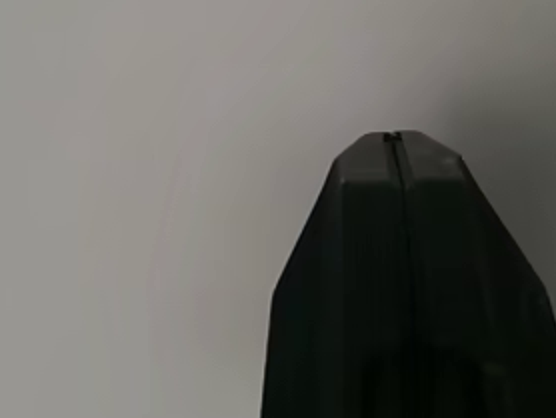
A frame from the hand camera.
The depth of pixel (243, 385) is 19.4 cm.
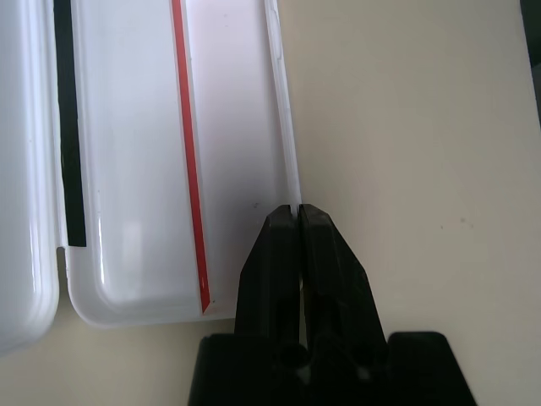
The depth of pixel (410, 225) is 11.7 cm.
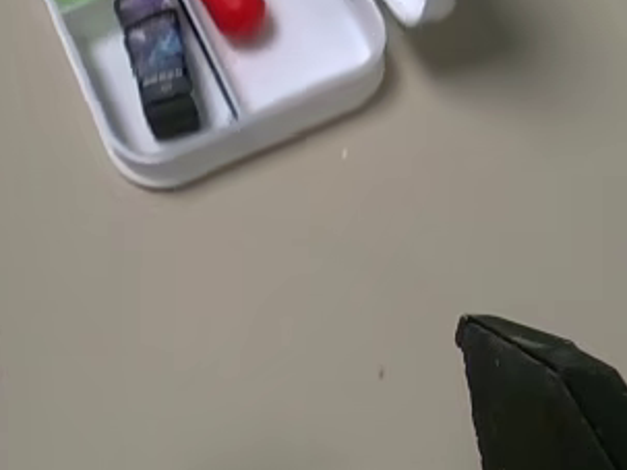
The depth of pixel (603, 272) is 22.4 cm.
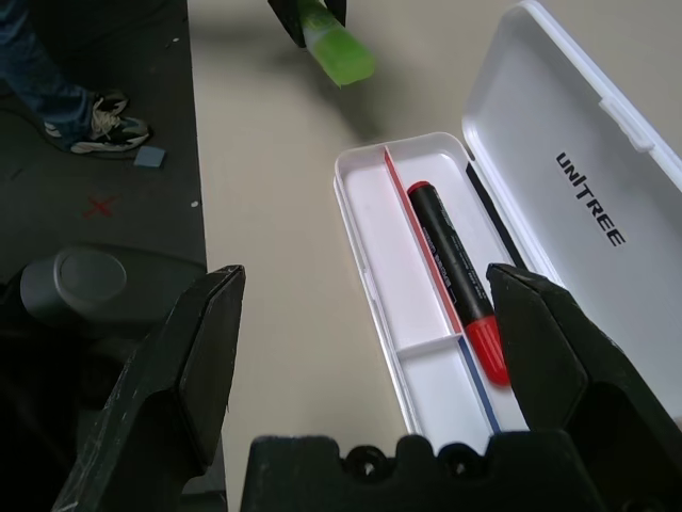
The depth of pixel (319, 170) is 28.2 cm.
